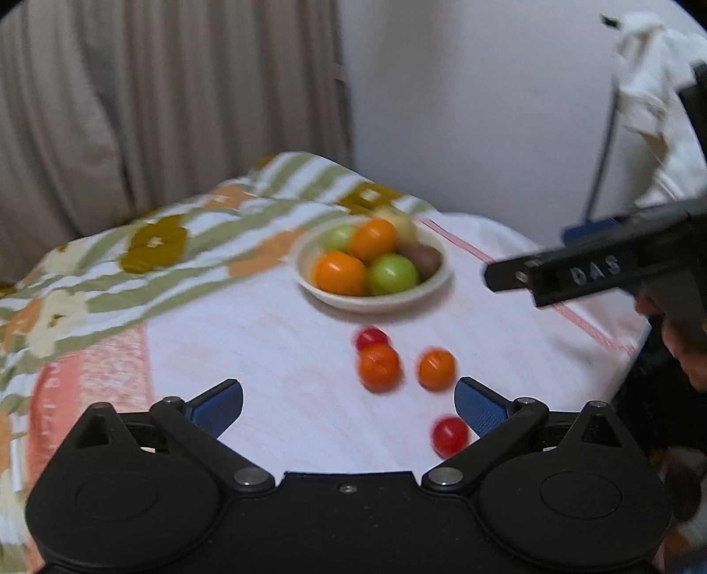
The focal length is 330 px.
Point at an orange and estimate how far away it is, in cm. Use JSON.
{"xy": [374, 239], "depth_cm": 35.7}
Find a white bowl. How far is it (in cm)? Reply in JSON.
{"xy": [305, 252], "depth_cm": 42.6}
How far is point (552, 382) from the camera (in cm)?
27.0
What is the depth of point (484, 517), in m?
0.05
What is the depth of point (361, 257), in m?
0.36
